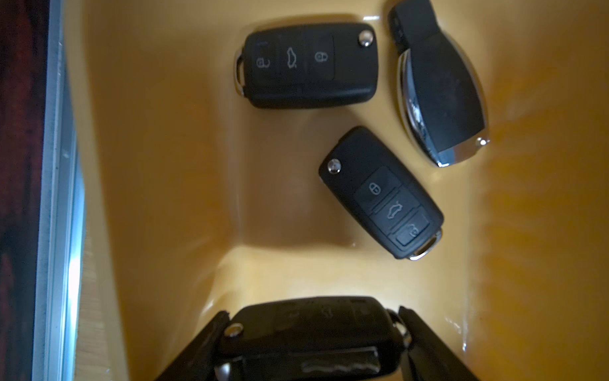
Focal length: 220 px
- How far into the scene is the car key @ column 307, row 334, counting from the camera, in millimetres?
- The car key @ column 307, row 334 sits about 64 mm away.
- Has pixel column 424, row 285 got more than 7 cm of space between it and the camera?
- yes
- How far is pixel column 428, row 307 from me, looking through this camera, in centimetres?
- Looks like 12.8 cm.
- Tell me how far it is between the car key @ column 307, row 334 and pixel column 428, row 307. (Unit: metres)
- Just about 0.099 m.
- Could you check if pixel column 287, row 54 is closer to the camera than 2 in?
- no
